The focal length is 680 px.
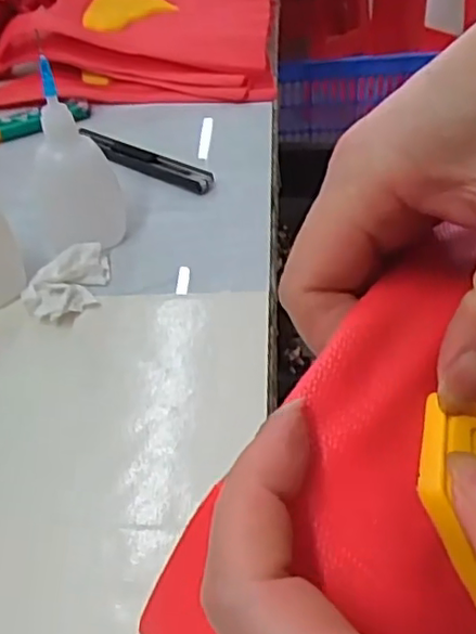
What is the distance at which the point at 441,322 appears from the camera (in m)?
0.184

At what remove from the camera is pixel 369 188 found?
0.560 ft

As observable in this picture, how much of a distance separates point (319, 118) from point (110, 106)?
104.9 cm

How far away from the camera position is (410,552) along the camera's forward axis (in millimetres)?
164

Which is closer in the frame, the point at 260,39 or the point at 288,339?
the point at 260,39

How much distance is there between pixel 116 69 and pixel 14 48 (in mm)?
88

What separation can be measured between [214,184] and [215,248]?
5.7 cm

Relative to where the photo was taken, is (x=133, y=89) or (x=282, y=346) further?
(x=282, y=346)

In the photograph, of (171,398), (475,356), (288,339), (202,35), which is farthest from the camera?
(288,339)

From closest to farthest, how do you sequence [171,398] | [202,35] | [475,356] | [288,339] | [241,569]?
[241,569]
[475,356]
[171,398]
[202,35]
[288,339]

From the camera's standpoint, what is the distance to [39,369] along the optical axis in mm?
309

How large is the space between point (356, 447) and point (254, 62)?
40.1 cm

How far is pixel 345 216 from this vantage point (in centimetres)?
17.5

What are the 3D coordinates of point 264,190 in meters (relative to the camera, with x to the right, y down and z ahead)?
(0.016, -0.076, 0.409)

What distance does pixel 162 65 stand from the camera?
1.644 feet

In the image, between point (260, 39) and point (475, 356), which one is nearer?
point (475, 356)

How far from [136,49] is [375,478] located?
0.427 meters

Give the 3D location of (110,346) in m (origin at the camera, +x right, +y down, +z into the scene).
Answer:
(-0.060, 0.014, 0.317)

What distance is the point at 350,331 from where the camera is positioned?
0.175m

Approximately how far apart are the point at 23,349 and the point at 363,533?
0.685 ft

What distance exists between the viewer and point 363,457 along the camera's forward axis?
164mm

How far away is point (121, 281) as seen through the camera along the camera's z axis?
0.355m

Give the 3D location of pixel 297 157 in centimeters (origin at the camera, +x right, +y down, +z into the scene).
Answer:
(7.0, -18.7, 79.8)
